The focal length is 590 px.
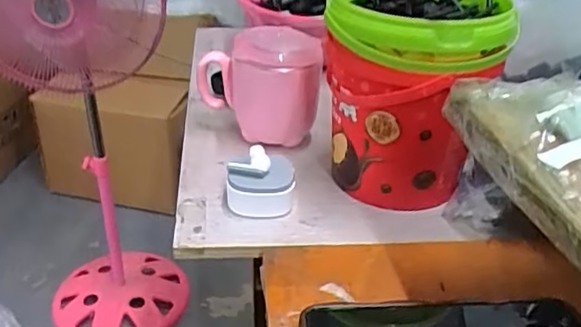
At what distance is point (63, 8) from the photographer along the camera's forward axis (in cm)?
94.0

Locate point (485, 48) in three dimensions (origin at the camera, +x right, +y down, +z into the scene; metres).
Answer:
(0.130, -0.077, 0.405)

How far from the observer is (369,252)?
423mm

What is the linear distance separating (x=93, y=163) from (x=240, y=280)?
1.615 feet

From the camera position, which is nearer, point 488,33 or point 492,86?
point 492,86

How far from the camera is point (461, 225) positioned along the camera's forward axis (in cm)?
46.8

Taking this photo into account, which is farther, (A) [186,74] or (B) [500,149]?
(A) [186,74]

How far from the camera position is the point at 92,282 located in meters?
1.36

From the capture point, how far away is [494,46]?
0.41m

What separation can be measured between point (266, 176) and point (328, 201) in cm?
5.8

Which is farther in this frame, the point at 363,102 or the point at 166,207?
the point at 166,207

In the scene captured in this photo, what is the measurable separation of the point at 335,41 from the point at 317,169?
121 millimetres

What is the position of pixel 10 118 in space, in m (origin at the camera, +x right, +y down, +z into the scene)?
(-0.856, -0.136, 1.788)

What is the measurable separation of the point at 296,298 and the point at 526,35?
0.28 meters

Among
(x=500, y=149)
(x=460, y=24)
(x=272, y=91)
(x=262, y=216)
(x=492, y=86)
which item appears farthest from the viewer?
(x=272, y=91)

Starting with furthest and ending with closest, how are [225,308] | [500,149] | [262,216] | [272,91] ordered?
[225,308], [272,91], [262,216], [500,149]

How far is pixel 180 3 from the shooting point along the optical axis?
67.89 inches

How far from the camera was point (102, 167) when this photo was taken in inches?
46.47

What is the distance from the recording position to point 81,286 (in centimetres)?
134.3

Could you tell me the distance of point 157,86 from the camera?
5.034 feet

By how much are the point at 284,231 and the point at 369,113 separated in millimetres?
107

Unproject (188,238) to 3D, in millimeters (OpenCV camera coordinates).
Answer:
(-75, 55, 432)

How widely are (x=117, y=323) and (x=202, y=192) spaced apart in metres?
0.90
